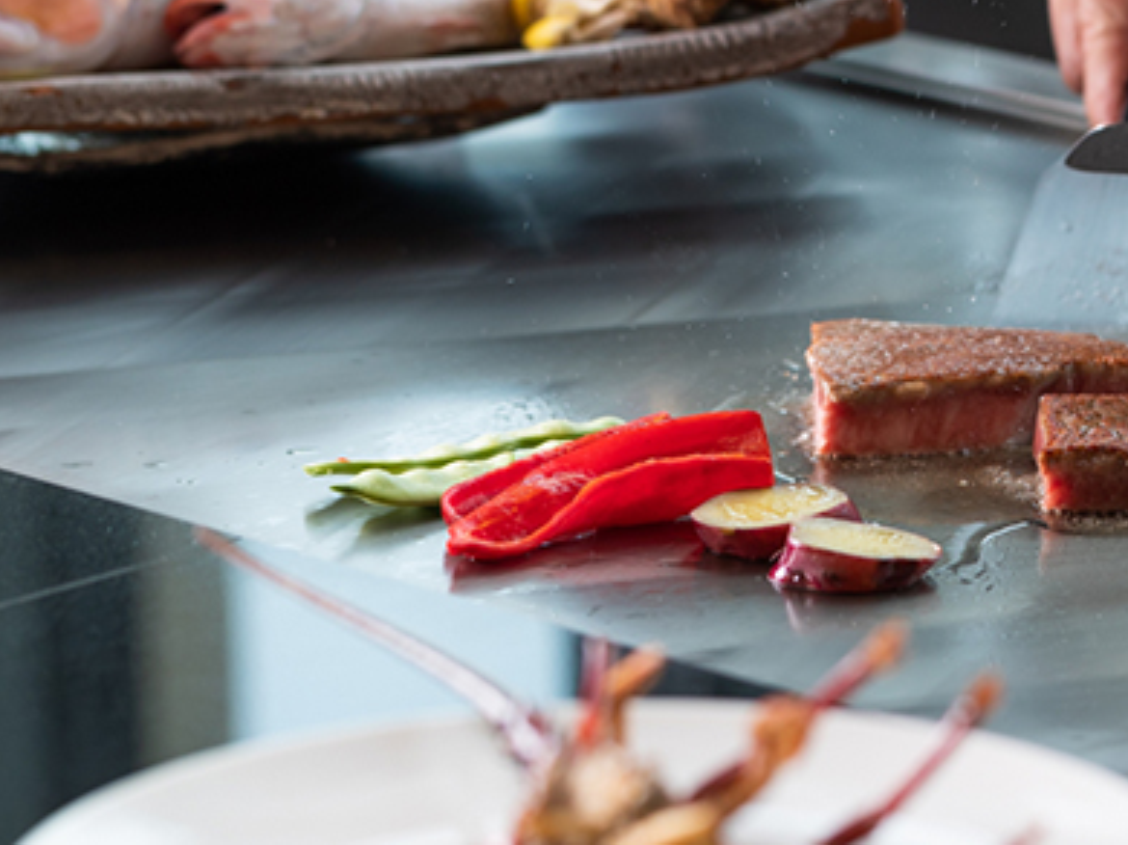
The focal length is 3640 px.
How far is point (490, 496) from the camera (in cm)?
118.8
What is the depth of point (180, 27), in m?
1.53
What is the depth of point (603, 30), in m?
1.57
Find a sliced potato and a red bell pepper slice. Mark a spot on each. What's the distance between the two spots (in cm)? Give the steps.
Sliced potato: pixel (851, 557), depth ≈ 113.3 cm
Red bell pepper slice: pixel (605, 504), depth ≈ 118.0 cm
Difference across the image ≈ 8.3 cm
Depth difference = 118.0 - 113.3 = 4.7 cm
Straight-line distance = √(difference across the image² + depth difference²) = √(8.3² + 4.7²) = 9.5 cm
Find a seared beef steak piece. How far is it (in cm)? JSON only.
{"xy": [955, 383], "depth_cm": 126.4}
